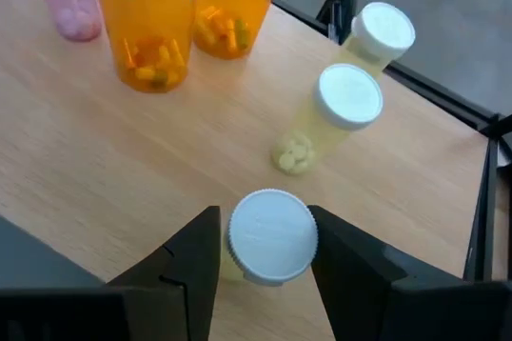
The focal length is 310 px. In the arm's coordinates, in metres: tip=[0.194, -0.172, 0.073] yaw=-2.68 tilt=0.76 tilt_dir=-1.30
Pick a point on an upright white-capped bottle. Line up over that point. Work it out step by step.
Upright white-capped bottle: at (270, 234)
Where the gripper would land: (272, 224)
Gap right in the image ≈ -0.005 m
Gap up in the image ≈ -0.006 m
Image right, in the arm's axes = (cos(yaw), sin(yaw)) = (cos(-2.68), sin(-2.68)) = (-0.895, -0.445)
Image up, in the arm's axes = (-sin(yaw), cos(yaw)) = (0.445, -0.895)
Move = gap right · image right + gap up · image up = -0.005 · (-0.895, -0.445) + (-0.006) · (0.445, -0.895) = (0.002, 0.008) m
Target = tip + move = (0.194, -0.172) + (0.002, 0.008) = (0.196, -0.164) m
Distance to move = √(0.002² + 0.008²) = 0.008 m
Already lined up (within 0.02 m)? 0.008 < 0.02, so yes
